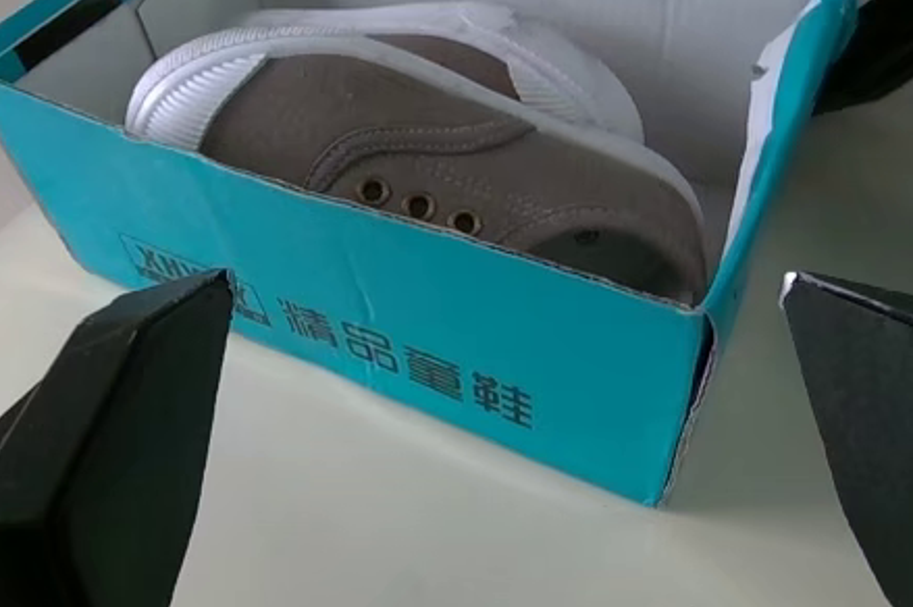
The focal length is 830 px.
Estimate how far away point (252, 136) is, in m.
0.20
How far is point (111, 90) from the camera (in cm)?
23.9
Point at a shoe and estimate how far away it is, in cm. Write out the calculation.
Location: (454, 113)
Edge pixels: (202, 37), (689, 185)
Size in pixels = sqrt((689 - 202)^2 + (185 - 37)^2) = 509 px
Actual size ≈ 12.3 cm
Depth = focal length * actual size / size in pixels = 830 * 12.3 / 509 = 20.1 cm
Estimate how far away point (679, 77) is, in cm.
23.6
